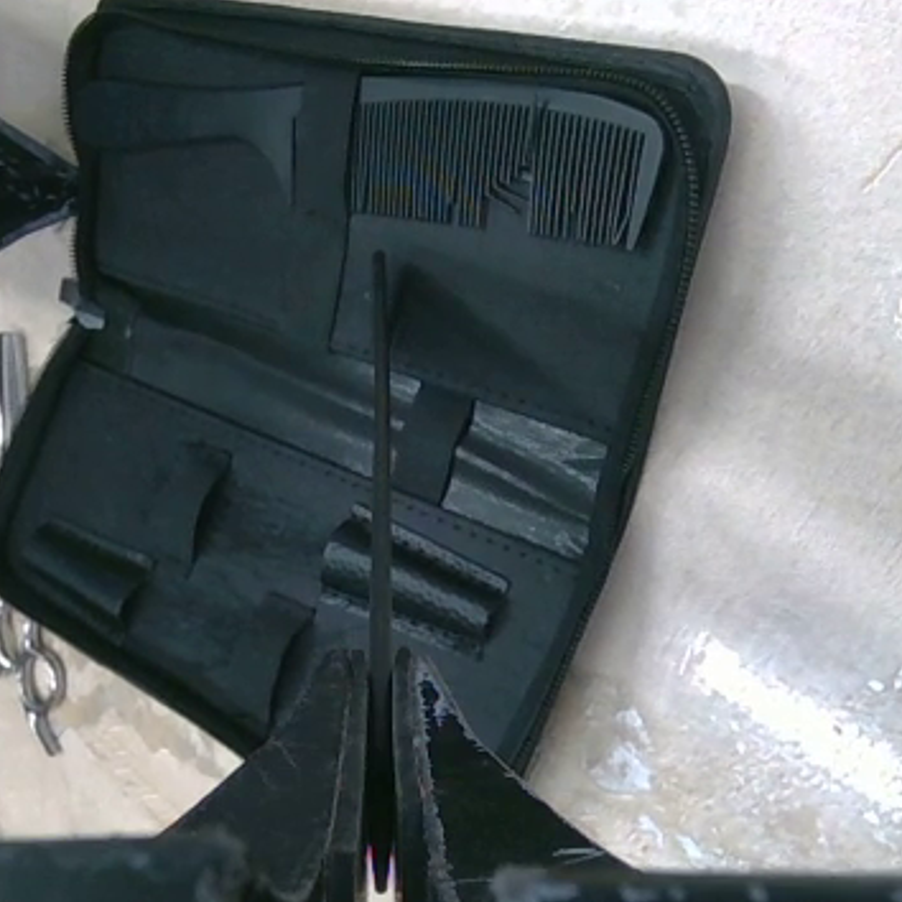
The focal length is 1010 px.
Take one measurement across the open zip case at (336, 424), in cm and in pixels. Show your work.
Real size ~ 17.3 cm
Opposite edges: (294, 651), (411, 23)
Apparent size = sqrt((411 - 294)**2 + (651 - 23)**2) = 639 px
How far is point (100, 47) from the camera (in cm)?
31.8
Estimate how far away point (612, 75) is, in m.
0.23
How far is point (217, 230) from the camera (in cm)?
30.9
